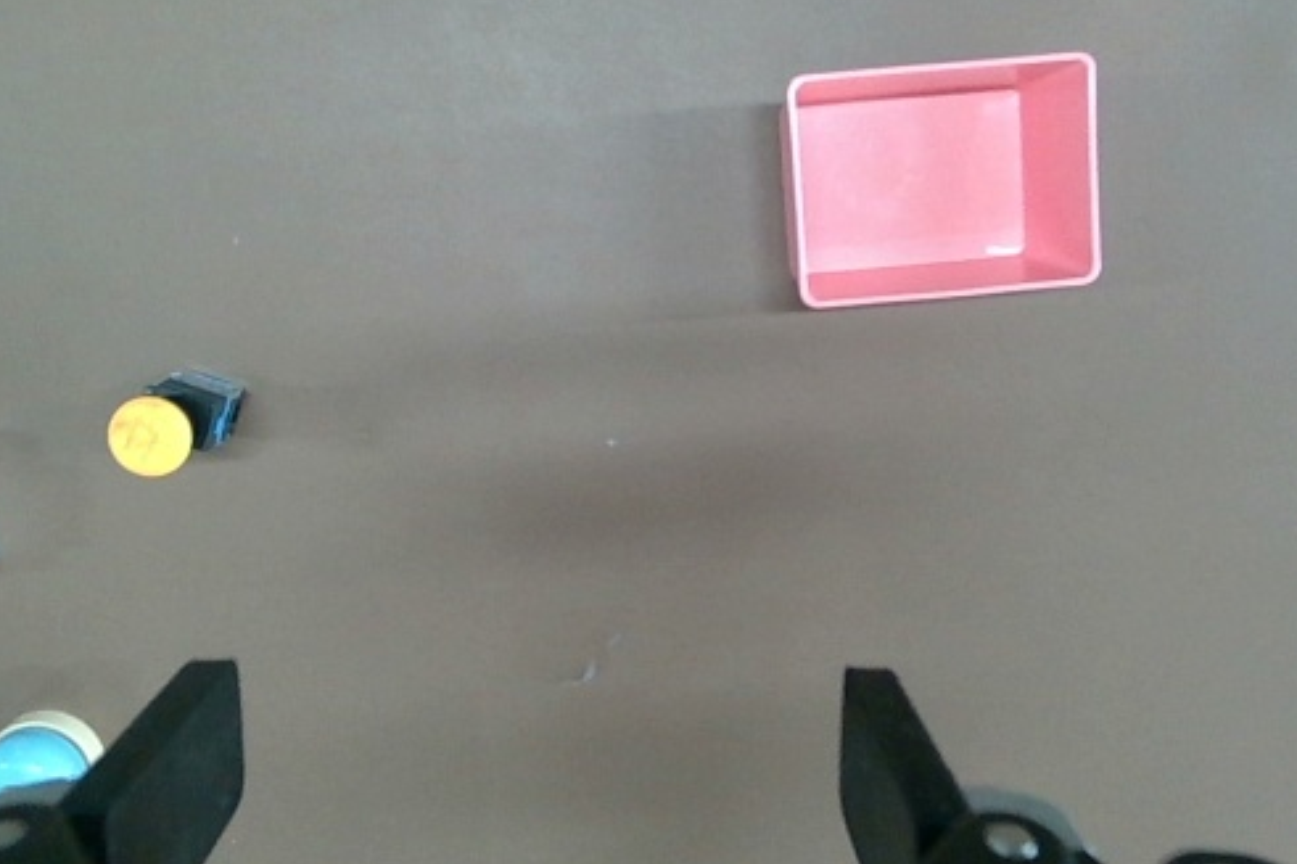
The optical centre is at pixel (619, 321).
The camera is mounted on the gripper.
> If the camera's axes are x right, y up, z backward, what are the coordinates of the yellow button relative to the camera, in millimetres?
(-220, -55, -479)
